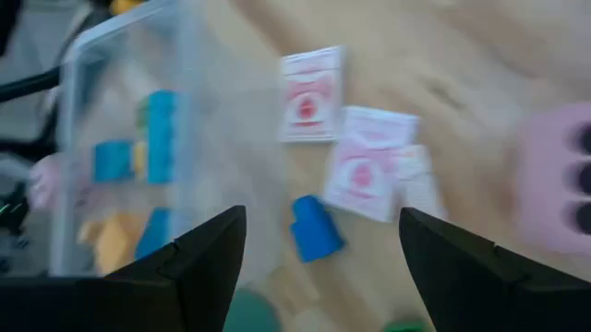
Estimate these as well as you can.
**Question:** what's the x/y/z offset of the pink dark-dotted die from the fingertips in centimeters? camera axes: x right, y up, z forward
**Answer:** (12.3, 1.2, 4.2)

